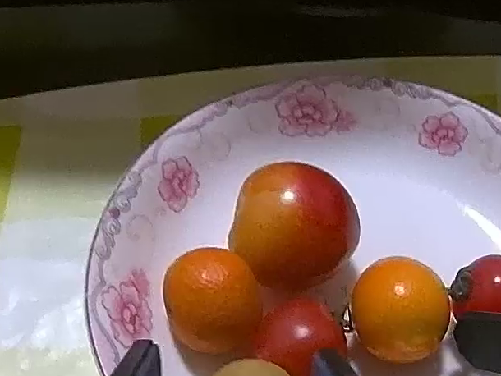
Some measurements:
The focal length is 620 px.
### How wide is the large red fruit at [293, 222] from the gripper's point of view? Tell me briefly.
Close to 3.9 cm.

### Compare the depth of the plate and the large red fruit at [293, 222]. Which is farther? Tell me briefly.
The plate is further.

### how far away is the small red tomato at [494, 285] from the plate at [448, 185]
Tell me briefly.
It comes to 6.5 cm.

